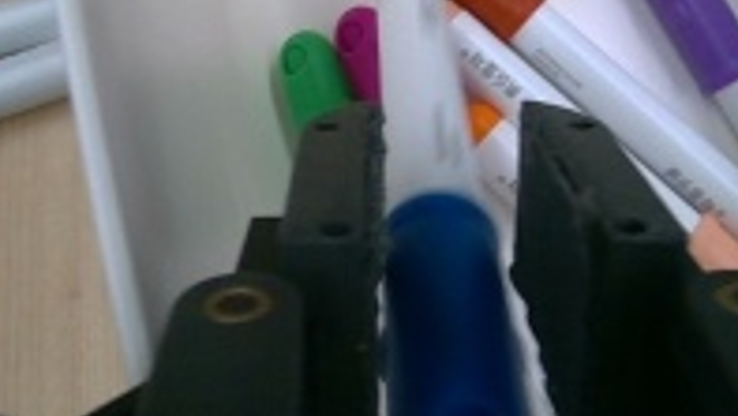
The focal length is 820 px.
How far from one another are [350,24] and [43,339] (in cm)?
11.4

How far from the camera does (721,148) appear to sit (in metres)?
0.222

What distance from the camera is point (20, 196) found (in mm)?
220

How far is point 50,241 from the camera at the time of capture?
0.219m

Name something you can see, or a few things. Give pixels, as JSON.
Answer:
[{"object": "white bin", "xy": [76, 39]}, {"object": "dark-blue-capped marker", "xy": [451, 354]}]

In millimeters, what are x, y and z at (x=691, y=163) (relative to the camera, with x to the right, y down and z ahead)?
(81, -11, 202)

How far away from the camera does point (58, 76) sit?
0.211m

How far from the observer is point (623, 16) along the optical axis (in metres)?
0.226

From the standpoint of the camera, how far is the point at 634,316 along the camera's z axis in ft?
0.240

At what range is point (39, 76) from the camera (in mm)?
209

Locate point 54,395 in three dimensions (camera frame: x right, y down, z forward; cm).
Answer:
(-8.0, 4.7, 21.4)

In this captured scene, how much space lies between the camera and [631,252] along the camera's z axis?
0.233 feet
